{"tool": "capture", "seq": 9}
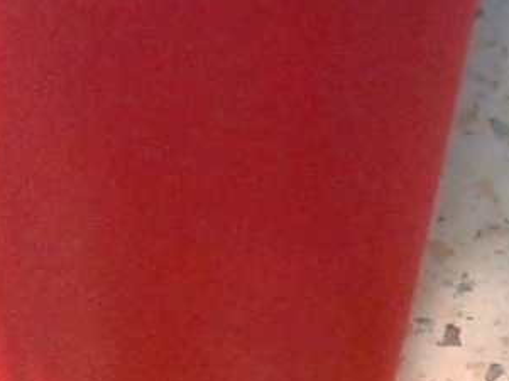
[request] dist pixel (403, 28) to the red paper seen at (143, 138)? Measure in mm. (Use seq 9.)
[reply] Going straight from pixel (403, 28) to the red paper seen at (143, 138) covers 30 mm.
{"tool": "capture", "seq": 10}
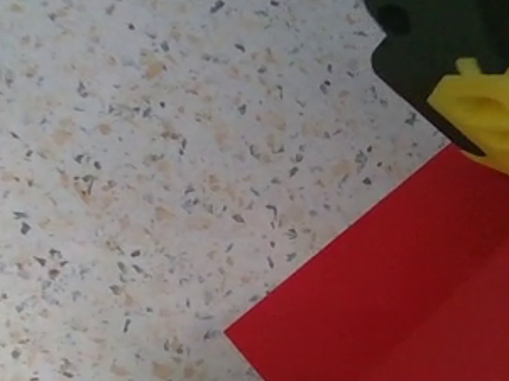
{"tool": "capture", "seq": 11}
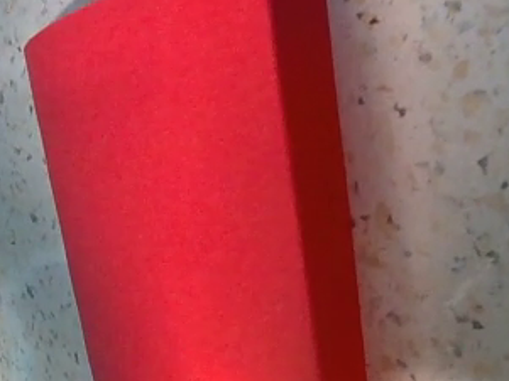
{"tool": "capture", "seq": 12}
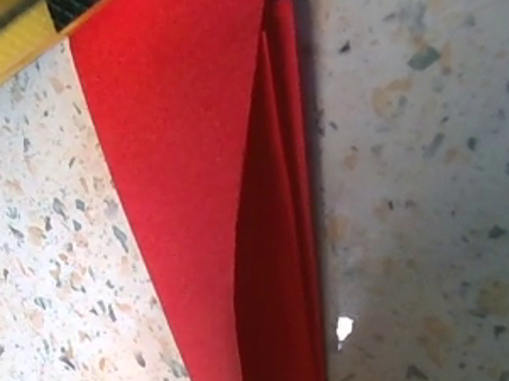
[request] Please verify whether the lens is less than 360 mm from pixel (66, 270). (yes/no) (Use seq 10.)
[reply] yes
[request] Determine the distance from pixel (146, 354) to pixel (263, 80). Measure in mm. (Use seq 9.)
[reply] In the real scene, pixel (146, 354) and pixel (263, 80) are separated by 38 mm, point to point.
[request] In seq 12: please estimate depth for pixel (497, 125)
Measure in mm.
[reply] Pixel (497, 125) sits 66 mm from the camera.
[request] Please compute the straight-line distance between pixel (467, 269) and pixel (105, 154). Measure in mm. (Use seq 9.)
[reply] The direct distance between pixel (467, 269) and pixel (105, 154) works out to 43 mm.
